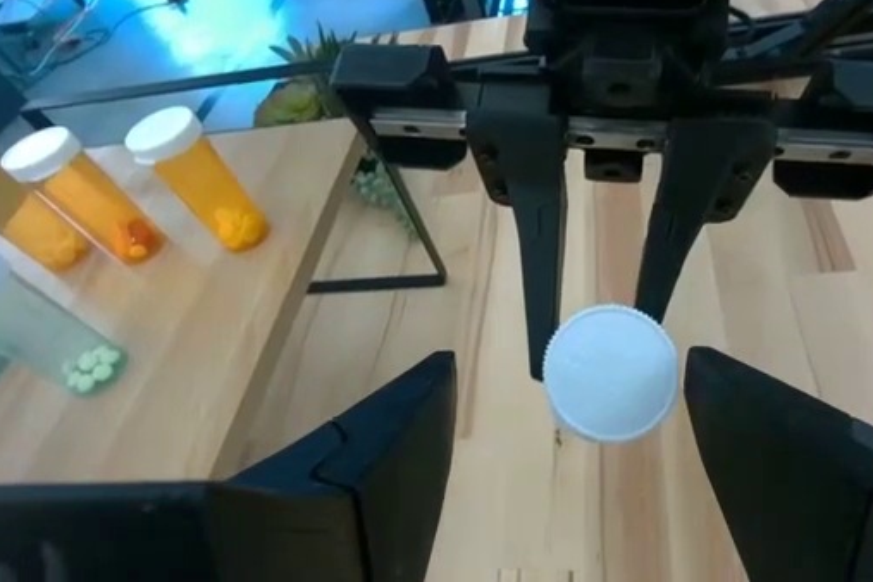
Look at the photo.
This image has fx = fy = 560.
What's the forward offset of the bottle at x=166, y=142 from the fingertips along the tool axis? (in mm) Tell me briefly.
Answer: Approximately 113 millimeters.
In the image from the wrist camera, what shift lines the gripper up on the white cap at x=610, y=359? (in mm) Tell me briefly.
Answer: Roughly 8 millimeters right and 4 millimeters up.
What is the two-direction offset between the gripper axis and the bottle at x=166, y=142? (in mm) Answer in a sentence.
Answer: It needs 142 millimeters left and 33 millimeters up.
